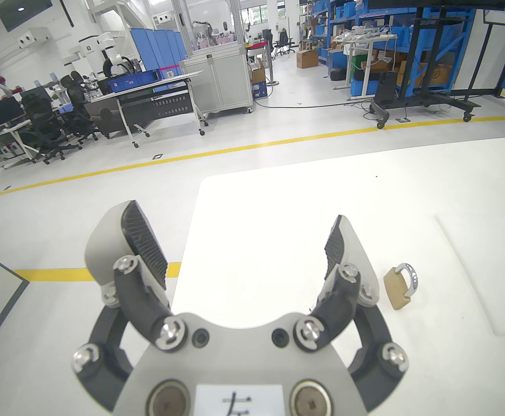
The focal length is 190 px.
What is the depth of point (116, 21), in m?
4.713
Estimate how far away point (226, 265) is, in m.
0.323
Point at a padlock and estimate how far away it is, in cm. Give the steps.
Position in the image: (399, 295)
Edge pixels: (394, 267), (409, 301)
Size in pixels = sqrt((409 - 394)^2 + (301 - 267)^2) = 37 px
Physical size: about 4.2 cm
Depth = focal length * physical size / size in pixels = 190 * 4.2 / 37 = 21.6 cm
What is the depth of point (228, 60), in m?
2.581
